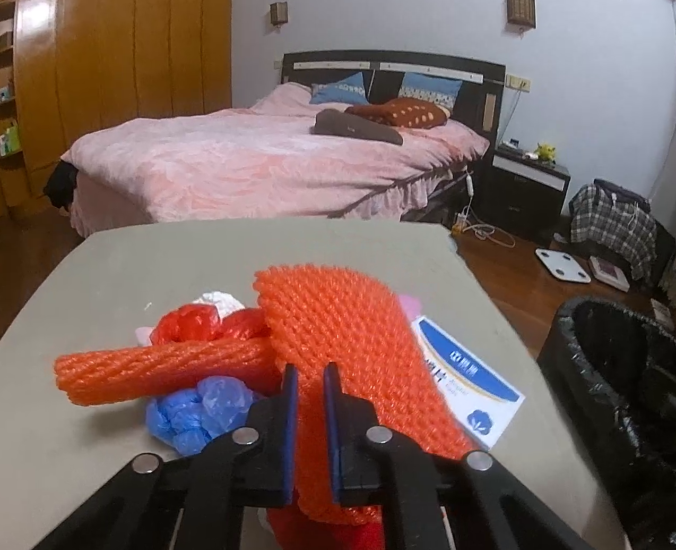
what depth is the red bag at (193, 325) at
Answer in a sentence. It's 17.6 cm away.
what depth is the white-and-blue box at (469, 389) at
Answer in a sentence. It's 19.3 cm away.
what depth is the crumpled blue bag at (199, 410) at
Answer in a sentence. It's 13.9 cm away.
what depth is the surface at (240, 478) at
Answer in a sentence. It's 6.1 cm away.
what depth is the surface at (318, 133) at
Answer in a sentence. It's 114.6 cm away.
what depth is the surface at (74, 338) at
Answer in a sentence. It's 23.5 cm away.
